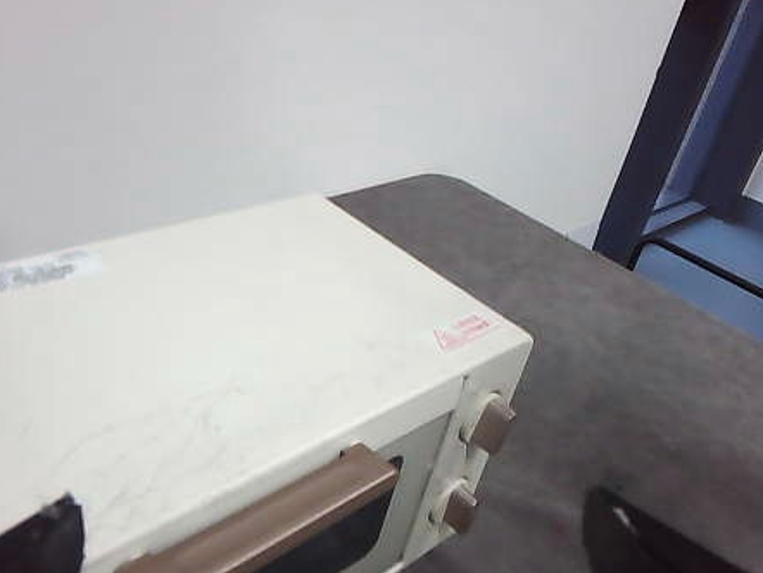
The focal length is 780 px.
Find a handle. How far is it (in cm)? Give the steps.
Location: (256, 535)
Edges: (245, 508), (272, 560)
Apparent span = √((272 − 245)² + (560 − 508)²) = 59 px
Physical span ≈ 2.5 cm
Depth = focal length × physical span ÷ apparent span = 780 × 2.5 ÷ 59 = 33.1 cm
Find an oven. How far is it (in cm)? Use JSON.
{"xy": [118, 380], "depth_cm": 37.4}
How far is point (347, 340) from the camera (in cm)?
43.2
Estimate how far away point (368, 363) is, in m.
0.417
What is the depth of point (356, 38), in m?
0.912
